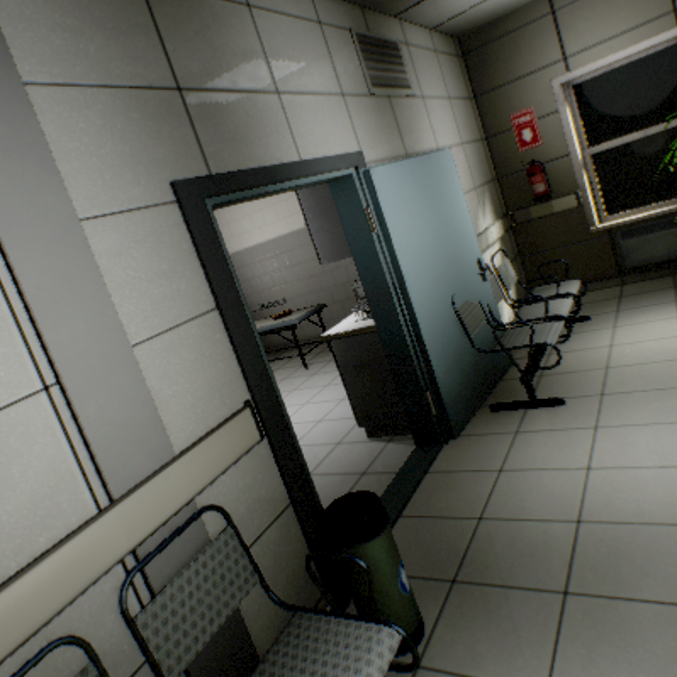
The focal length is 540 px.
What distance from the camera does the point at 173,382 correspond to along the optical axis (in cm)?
209

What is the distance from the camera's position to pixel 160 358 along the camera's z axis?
6.74ft

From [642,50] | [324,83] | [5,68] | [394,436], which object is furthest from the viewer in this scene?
[642,50]

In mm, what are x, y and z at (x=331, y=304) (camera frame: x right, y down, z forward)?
(-137, -540, 8464)

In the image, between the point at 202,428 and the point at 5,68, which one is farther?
the point at 202,428

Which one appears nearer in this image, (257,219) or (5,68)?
(5,68)

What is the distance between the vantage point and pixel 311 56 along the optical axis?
11.3 ft

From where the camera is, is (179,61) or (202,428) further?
(179,61)

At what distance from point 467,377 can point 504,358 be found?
81 cm

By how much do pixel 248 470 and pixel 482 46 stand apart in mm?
5937

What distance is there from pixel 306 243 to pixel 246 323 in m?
5.99

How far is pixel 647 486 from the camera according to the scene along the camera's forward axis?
2.96 meters

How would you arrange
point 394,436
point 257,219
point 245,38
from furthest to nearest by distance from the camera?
point 257,219 > point 394,436 > point 245,38

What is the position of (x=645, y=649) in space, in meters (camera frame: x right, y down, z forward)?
(1.10, 1.12, 2.09)

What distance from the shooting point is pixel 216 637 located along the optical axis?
6.67ft

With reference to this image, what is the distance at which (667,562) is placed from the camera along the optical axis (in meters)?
2.44

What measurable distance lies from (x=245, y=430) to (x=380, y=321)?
1.83 metres

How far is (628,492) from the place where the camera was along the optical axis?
2951 mm

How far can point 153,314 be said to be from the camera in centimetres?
206

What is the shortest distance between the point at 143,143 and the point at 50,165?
49 centimetres

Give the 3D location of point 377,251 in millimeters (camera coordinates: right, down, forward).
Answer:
(254, -600, 3746)

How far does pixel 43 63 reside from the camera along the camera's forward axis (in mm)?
1826

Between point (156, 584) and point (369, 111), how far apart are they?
136 inches
